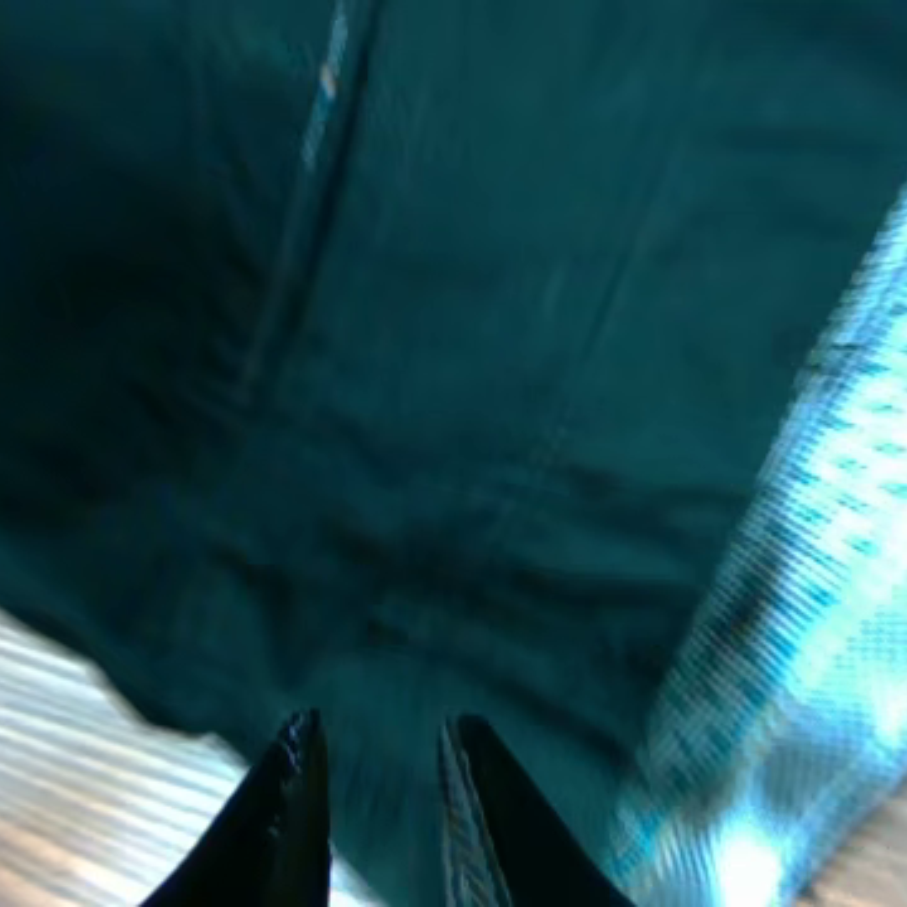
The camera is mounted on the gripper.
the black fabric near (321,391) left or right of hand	Left.
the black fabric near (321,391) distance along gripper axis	5 in.
